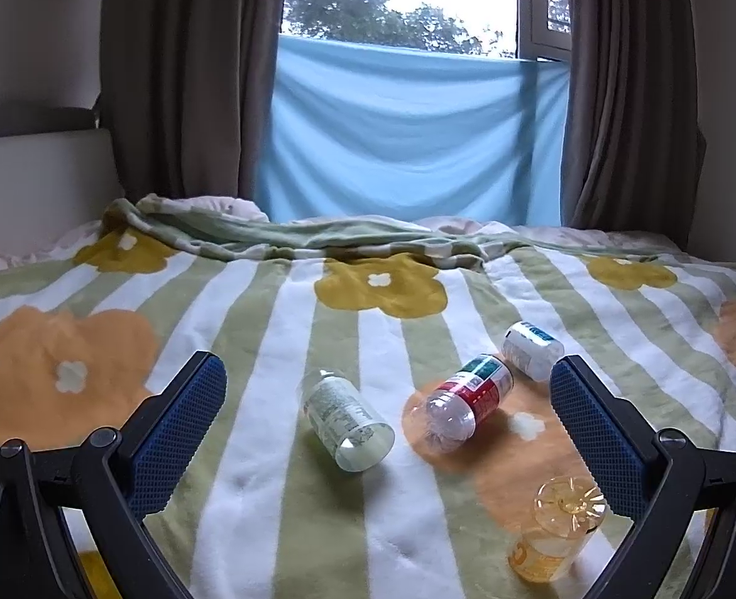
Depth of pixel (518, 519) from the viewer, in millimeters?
282mm
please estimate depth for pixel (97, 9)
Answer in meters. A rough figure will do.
0.72m
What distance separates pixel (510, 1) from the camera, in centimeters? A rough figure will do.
101cm
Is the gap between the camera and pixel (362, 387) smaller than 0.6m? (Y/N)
Y
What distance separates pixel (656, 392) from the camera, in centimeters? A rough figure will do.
41cm
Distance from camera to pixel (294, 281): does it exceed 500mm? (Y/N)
Y
